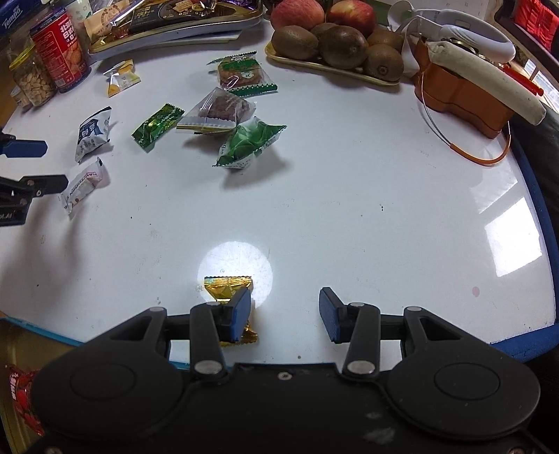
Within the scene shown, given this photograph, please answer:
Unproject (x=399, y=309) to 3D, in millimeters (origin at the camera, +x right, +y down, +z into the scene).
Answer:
(91, 65, 189)

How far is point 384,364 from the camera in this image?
0.532ft

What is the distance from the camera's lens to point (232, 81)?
258 mm

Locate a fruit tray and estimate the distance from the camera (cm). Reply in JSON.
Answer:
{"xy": [325, 66], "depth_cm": 28.4}

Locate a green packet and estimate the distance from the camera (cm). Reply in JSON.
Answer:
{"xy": [248, 143], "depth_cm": 20.4}

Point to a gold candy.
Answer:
[227,292]

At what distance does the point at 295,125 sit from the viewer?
256mm

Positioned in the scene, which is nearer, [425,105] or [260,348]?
[260,348]

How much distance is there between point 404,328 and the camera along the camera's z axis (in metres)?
0.084

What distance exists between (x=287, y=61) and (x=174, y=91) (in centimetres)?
15.1

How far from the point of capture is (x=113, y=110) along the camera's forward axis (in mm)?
262

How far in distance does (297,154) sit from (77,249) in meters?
0.235

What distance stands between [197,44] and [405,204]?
0.387 meters

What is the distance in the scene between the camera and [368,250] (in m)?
0.208

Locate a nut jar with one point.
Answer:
(33,79)

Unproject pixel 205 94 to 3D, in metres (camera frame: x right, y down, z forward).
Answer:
(-0.097, -0.161, 0.272)

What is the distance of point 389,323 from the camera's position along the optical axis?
88mm

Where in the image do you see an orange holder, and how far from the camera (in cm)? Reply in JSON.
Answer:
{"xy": [465, 94], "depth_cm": 25.4}

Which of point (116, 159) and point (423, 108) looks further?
point (423, 108)

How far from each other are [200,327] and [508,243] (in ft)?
1.045

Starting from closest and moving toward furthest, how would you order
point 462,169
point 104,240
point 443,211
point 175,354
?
point 175,354 → point 104,240 → point 443,211 → point 462,169

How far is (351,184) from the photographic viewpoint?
0.759ft
